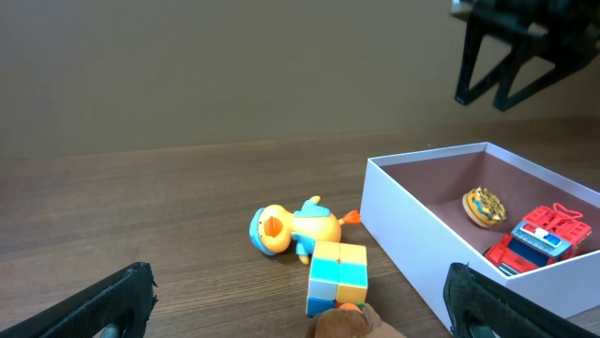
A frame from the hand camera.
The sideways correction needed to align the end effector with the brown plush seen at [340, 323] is 0.028 metres to the right.
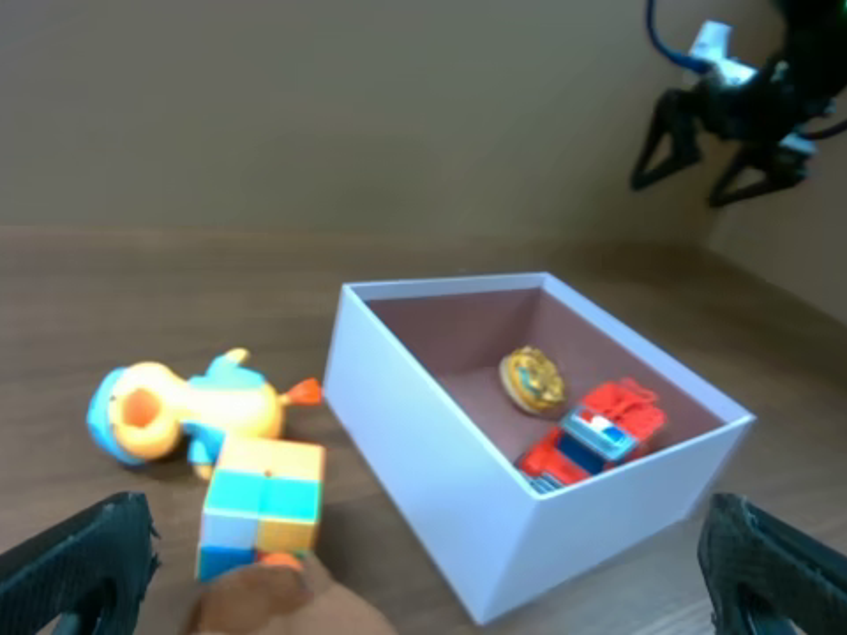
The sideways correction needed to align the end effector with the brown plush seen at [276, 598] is 0.054 metres to the left.
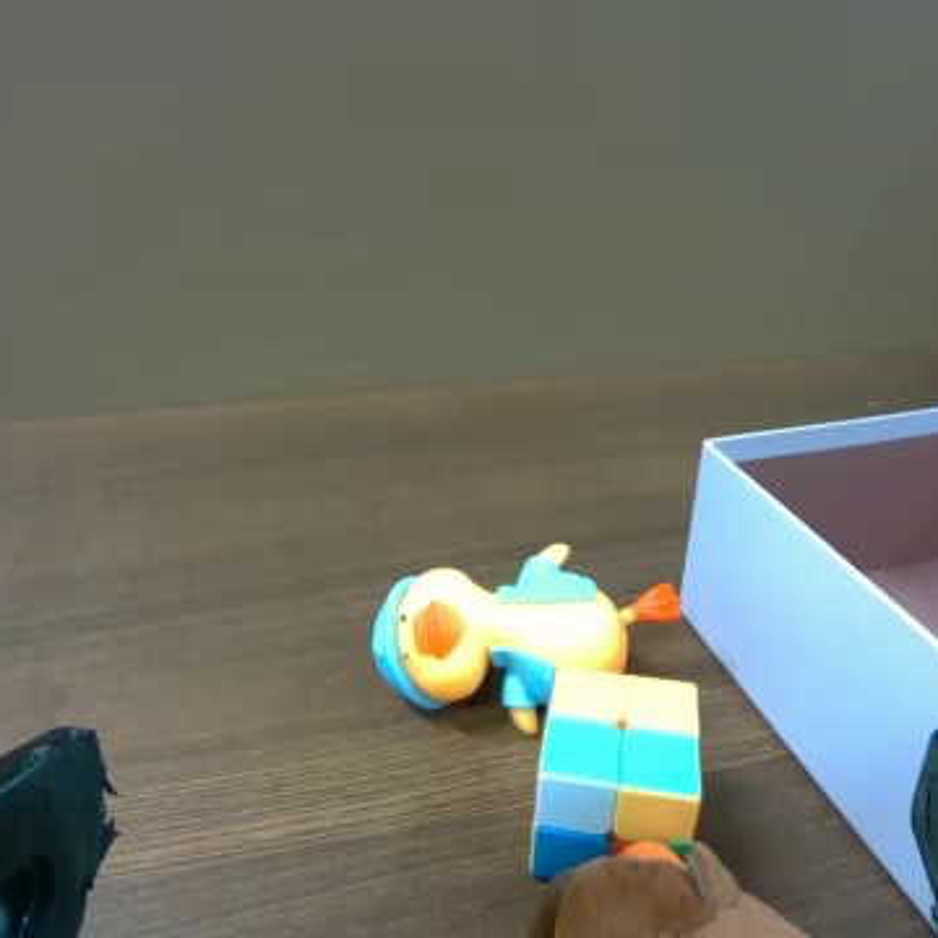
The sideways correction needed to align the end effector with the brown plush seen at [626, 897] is 0.028 metres to the right.
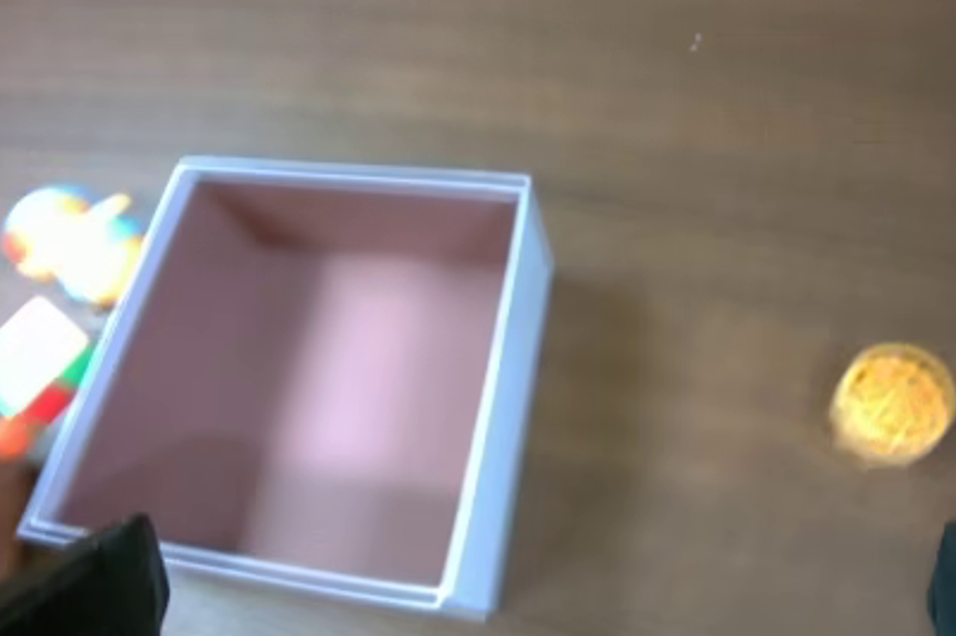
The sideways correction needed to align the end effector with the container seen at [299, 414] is 0.143 metres to the left.
